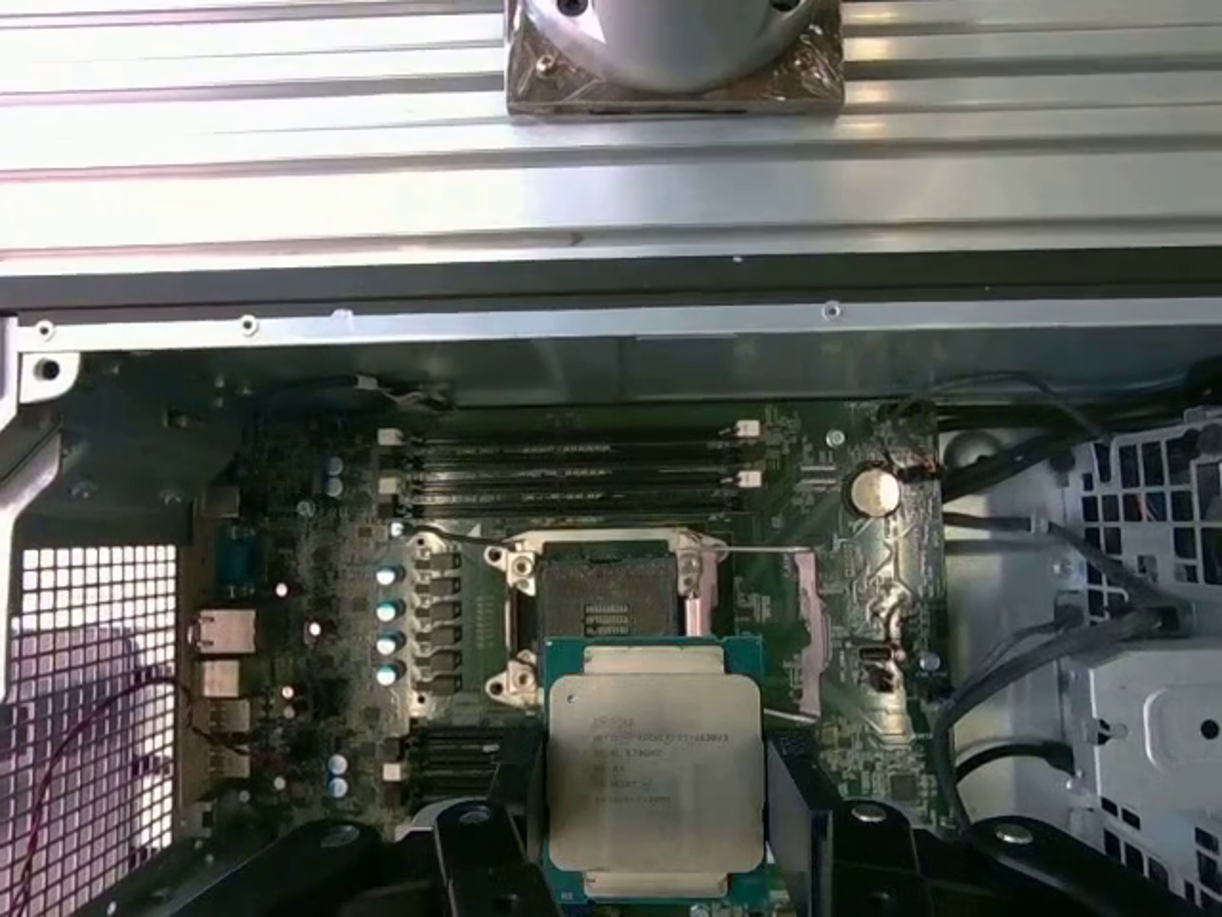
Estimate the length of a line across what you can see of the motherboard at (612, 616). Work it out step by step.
Real span ~ 30.0 cm
Opposite edges: (203, 625), (943, 609)
Span in the image = sqrt((943 - 203)**2 + (625 - 609)**2) = 740 px
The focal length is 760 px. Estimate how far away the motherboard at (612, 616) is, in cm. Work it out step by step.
Distance from the camera = focal length * real span / span in the image = 760 * 30.0 / 740 = 30.8 cm
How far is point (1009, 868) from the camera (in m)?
0.100
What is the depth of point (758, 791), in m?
0.149
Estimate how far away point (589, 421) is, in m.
0.325
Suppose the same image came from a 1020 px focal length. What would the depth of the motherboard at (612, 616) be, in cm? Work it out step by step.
Distance from the camera = focal length * real span / span in the image = 1020 * 30.0 / 740 = 41.4 cm
